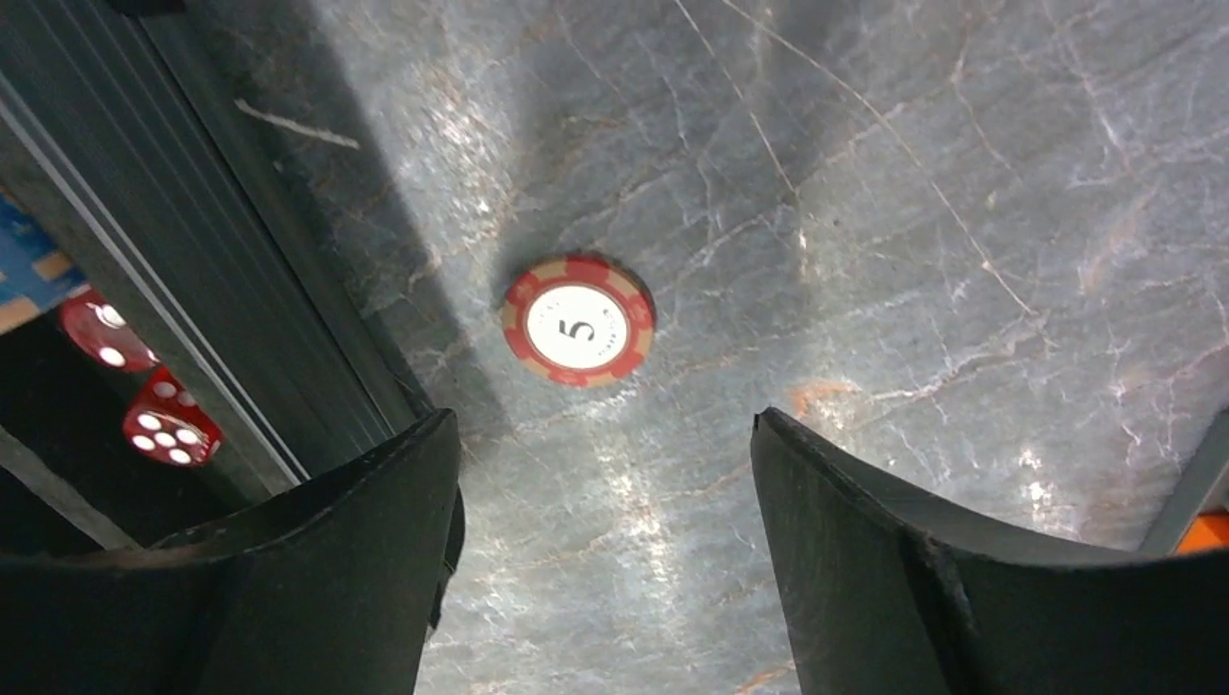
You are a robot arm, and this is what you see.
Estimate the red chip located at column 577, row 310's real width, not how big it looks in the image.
3.9 cm.
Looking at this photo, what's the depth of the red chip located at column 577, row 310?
16.1 cm.
